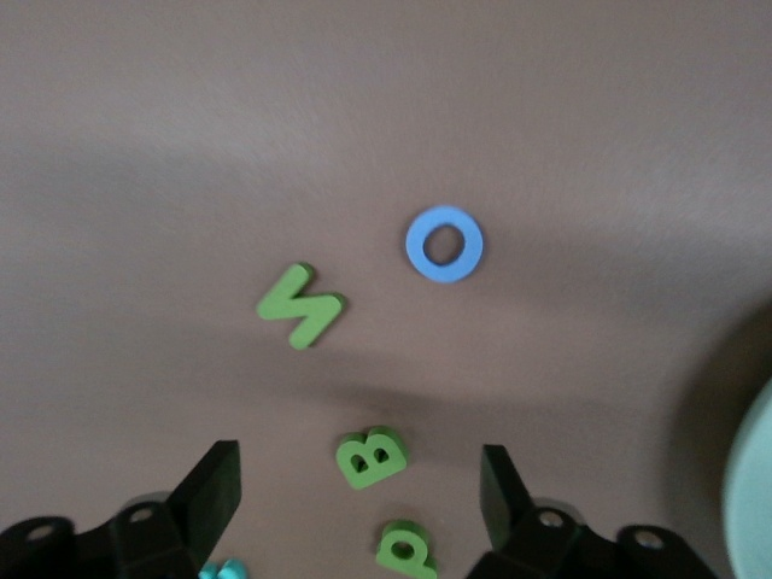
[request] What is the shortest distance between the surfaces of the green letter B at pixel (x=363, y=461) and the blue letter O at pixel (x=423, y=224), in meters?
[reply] about 0.075 m
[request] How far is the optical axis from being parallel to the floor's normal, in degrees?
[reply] about 12°
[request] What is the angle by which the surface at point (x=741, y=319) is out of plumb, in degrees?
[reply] about 90°
